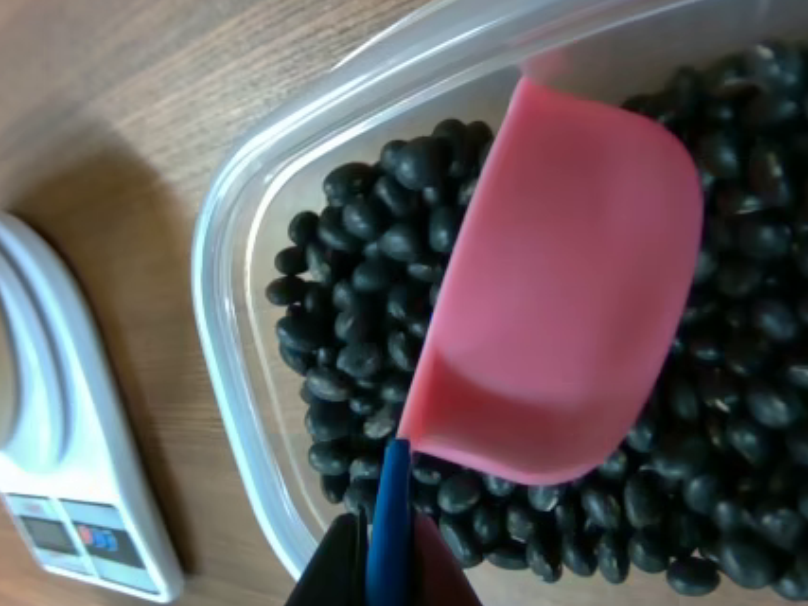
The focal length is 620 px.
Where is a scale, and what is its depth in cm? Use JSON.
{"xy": [65, 470], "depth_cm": 31.9}
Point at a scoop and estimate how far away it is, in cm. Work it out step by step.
Pixel: (570, 271)
Opposite edges: (502, 475), (624, 110)
Span in pixels = sqrt((624 - 502)^2 + (475 - 110)^2) = 385 px
Physical span ≈ 6.6 cm
Depth = focal length * physical span / span in pixels = 620 * 6.6 / 385 = 10.6 cm
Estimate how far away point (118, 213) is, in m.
0.275
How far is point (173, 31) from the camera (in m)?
0.225
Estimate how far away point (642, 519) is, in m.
0.117
